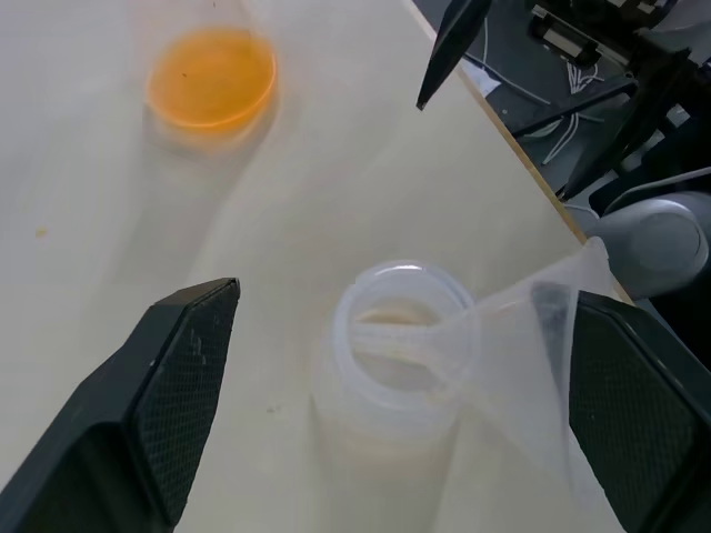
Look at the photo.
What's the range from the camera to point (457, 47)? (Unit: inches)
I'd estimate 7.7 inches.
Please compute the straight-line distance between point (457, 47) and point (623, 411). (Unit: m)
My estimate is 0.175 metres.
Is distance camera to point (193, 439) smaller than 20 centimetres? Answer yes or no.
Yes.
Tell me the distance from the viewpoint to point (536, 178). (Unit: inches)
The camera is 12.4 inches from point (536, 178).
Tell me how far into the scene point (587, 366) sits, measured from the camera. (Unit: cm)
Close to 8.2 centimetres.
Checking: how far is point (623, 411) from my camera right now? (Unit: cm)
Around 7.2 centimetres.
